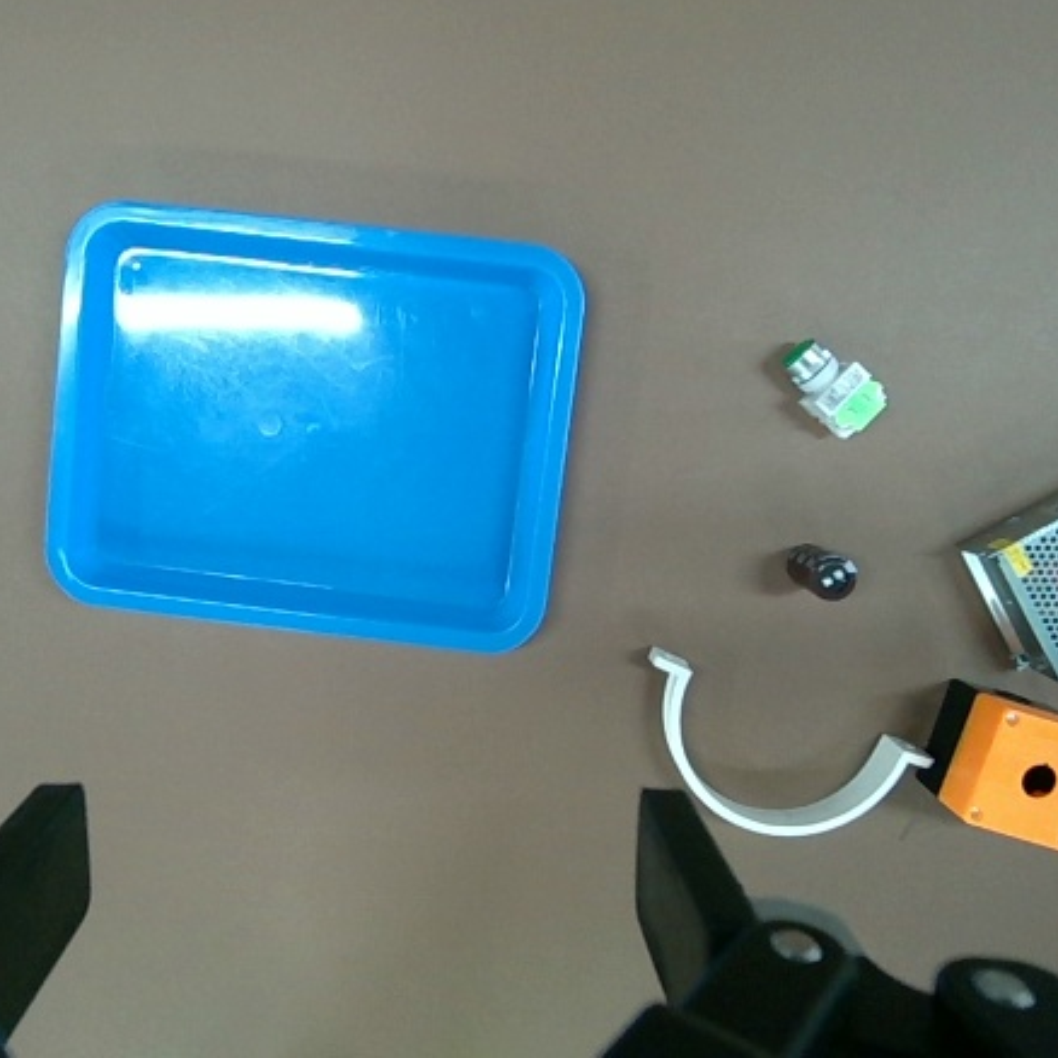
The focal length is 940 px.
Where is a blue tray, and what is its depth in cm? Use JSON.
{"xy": [312, 416], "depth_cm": 63.0}
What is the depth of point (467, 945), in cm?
66.7
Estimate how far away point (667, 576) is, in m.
0.634
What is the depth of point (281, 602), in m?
0.624
